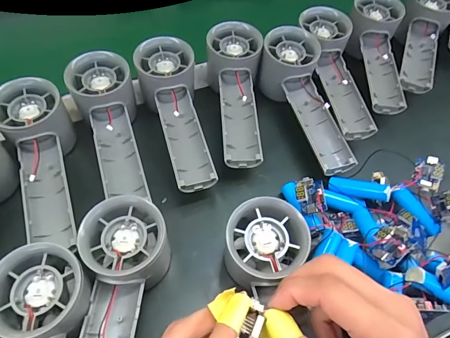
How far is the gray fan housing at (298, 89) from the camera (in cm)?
33.9
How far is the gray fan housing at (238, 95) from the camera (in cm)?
34.1
